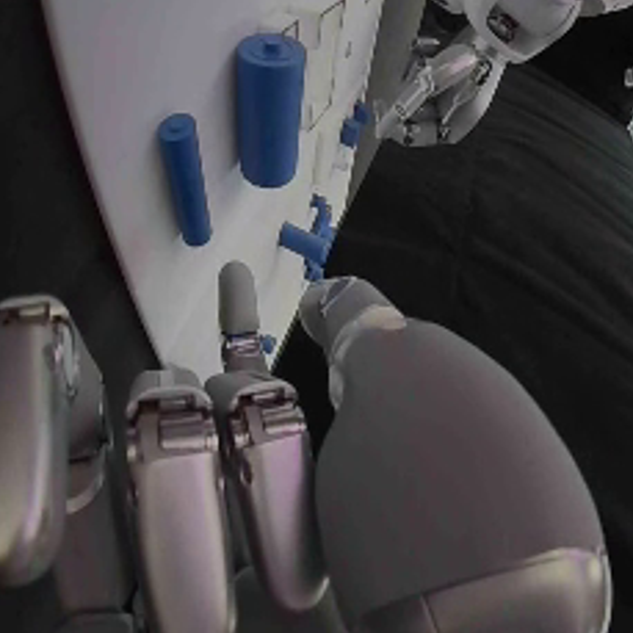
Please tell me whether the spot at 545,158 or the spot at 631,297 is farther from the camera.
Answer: The spot at 545,158.
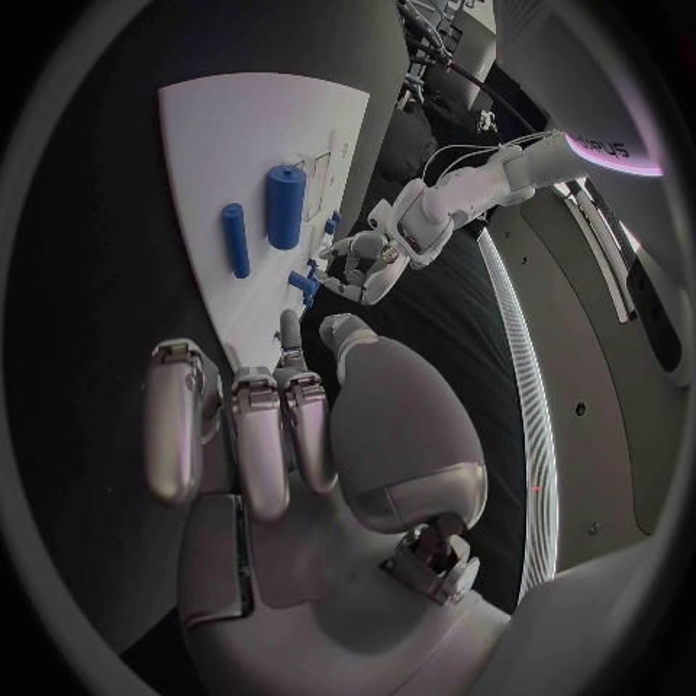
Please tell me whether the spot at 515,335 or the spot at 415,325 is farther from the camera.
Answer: The spot at 515,335.
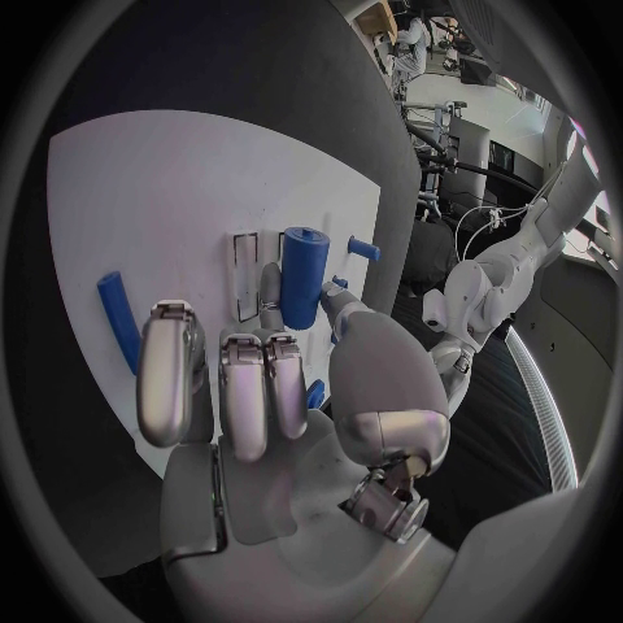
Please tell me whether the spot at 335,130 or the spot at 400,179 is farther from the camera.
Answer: The spot at 400,179.
